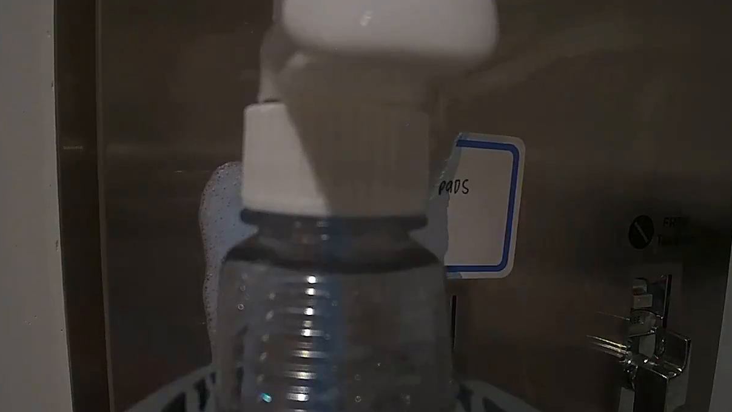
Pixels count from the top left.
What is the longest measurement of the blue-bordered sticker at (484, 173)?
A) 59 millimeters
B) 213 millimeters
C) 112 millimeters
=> A
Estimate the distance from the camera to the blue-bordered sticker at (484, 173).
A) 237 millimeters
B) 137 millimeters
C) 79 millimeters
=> A
